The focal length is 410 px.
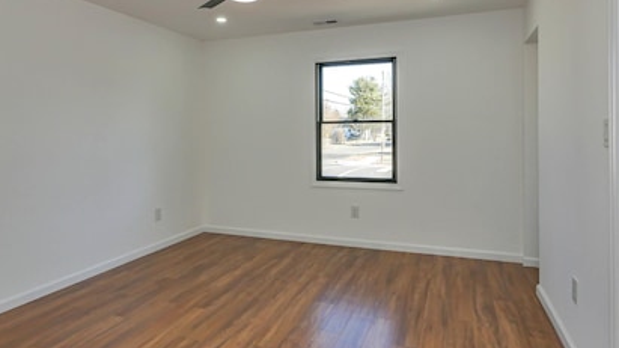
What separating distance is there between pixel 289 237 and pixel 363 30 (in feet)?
8.43

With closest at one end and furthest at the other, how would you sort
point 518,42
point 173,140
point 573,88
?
point 573,88
point 518,42
point 173,140

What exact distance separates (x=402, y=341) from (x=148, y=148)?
126 inches

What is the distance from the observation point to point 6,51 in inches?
114

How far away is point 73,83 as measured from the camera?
11.3 ft

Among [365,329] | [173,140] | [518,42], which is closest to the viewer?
[365,329]

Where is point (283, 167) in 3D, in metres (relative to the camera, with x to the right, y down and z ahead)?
(-0.32, -0.09, 4.96)

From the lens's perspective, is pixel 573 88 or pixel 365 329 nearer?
pixel 573 88

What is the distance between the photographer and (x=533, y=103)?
152 inches

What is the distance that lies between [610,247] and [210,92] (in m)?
4.48

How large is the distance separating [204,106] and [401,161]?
2611mm

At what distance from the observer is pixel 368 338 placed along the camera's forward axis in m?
2.68

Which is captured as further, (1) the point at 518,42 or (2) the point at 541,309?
(1) the point at 518,42

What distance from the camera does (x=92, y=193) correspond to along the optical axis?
373 centimetres

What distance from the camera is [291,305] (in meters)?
3.17

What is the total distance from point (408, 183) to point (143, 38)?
3241mm

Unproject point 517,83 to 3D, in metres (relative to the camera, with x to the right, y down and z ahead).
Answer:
(2.05, -0.90, 3.98)

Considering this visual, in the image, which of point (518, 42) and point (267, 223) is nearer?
point (518, 42)

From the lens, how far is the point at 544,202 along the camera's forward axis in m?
3.05

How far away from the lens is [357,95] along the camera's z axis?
4641mm

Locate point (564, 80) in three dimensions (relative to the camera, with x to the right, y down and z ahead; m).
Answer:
(1.52, -0.57, 2.42)

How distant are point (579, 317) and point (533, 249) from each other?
1875 millimetres

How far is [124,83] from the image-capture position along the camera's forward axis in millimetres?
3989
